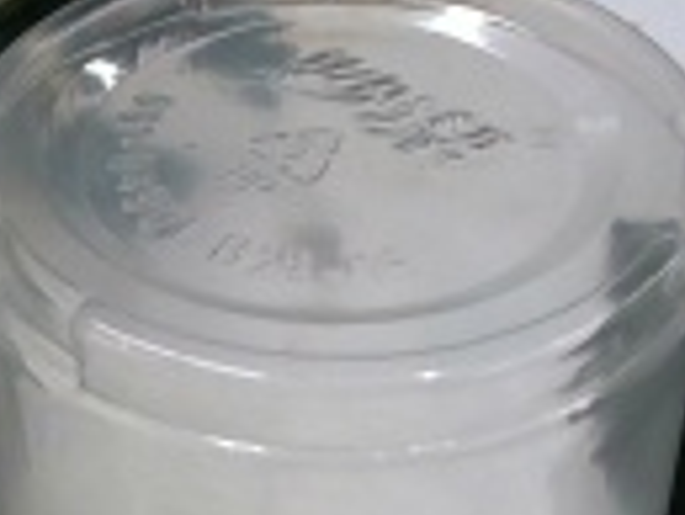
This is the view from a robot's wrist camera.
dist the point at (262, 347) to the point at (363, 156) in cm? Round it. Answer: 2 centimeters
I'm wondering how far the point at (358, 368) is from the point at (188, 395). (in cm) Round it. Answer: 1 centimeter
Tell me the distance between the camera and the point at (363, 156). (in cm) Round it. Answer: 8 centimeters
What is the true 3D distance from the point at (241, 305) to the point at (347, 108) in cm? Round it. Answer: 2 centimeters
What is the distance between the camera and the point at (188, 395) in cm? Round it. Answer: 7 centimeters
